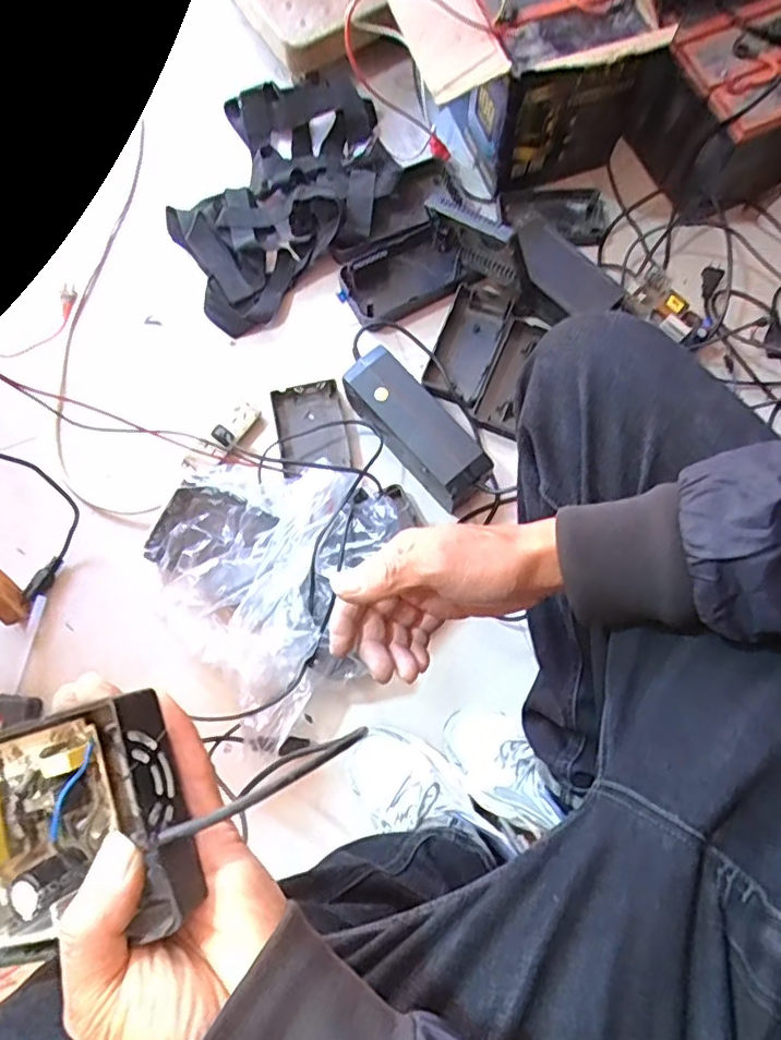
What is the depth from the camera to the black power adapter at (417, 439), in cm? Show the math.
Edges: (355, 361), (477, 491)
Real span parallel to the image plane ≈ 22.8 cm
Span in the image = sqrt((477 - 355)^2 + (491 - 361)^2) = 178 px
Focal length ≈ 630 px
Depth = focal length * real span / span in the image = 630 * 22.8 / 178 = 80.7 cm
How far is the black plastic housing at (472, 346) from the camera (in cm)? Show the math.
Edges: (493, 287), (445, 398)
Real span parallel to the image plane ≈ 16.9 cm
Span in the image = sqrt((493 - 445)^2 + (398 - 287)^2) = 121 px
Depth = focal length * real span / span in the image = 630 * 16.9 / 121 = 88.0 cm
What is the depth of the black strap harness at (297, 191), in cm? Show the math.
Edges: (191, 257), (372, 103)
Real span parallel to the image plane ≈ 34.6 cm
Span in the image = sqrt((372 - 191)^2 + (257 - 103)^2) = 238 px
Depth = focal length * real span / span in the image = 630 * 34.6 / 238 = 91.6 cm
